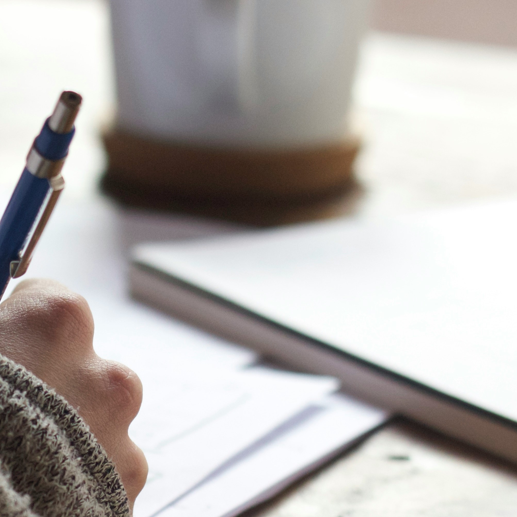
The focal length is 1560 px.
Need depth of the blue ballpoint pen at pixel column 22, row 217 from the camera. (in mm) It's about 474 mm away.
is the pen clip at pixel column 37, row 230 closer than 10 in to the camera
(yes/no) no
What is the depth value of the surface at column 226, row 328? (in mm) Maybe 639 mm.
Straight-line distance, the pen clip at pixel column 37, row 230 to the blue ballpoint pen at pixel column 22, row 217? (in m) Close to 0.009 m.
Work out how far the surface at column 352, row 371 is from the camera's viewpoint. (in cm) About 58.4 cm.
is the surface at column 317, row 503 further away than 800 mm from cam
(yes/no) no
